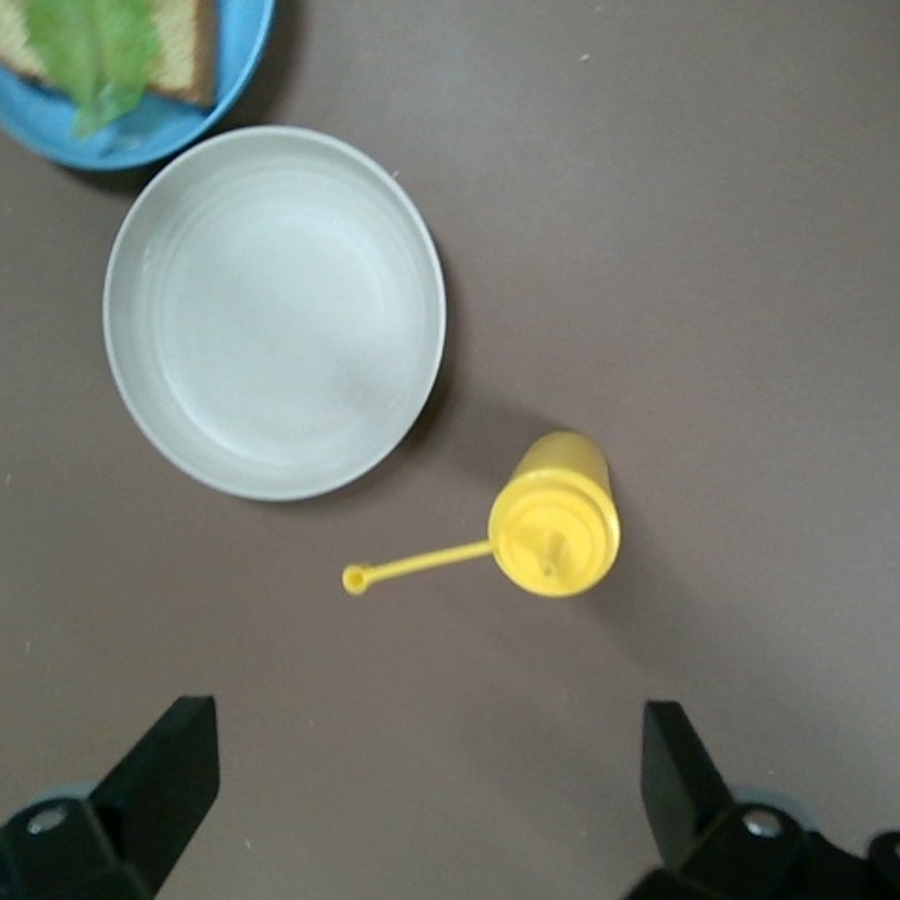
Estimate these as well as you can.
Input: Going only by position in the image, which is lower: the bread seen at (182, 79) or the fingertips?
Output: The fingertips are lower in the image.
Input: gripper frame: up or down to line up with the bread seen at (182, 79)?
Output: You'd move up.
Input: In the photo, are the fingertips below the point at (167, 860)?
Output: No.
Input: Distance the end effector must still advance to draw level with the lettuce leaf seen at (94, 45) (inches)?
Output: Estimated 9.8 in.
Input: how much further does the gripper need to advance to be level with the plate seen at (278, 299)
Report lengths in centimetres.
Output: Close to 26.2 cm.
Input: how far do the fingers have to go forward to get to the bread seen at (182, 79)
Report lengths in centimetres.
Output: Roughly 25.6 cm.
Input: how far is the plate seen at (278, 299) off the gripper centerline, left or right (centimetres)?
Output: Looks like 10.3 cm left.
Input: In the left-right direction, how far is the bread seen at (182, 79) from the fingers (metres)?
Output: It comes to 0.150 m left.
